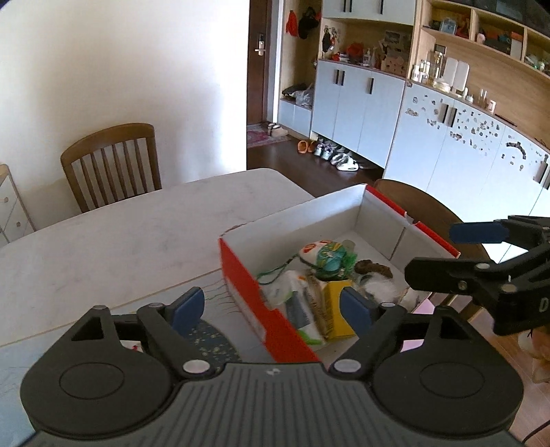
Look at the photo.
- What margin of depth does the surface at (149,86) have over the surface at (116,260), in cm? Leave out the unit.
= 51.3
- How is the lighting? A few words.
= Bright and even
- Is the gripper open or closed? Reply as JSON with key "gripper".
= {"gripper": "open"}
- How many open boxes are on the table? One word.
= One
- Estimate, in the real 3D scene, the distance from the pale tabletop @ (137,234) to the red-sided cardboard box @ (240,275). Use cm. Leave out the unit.
= 28.1
- Estimate depth: the red-sided cardboard box @ (240,275). Use cm. Leave out the unit.
= 28.7
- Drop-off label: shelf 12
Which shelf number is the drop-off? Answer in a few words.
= Shelf 12
- what depth is the pale tabletop @ (137,234) at
Use cm. Leave out the unit.
= 44.9
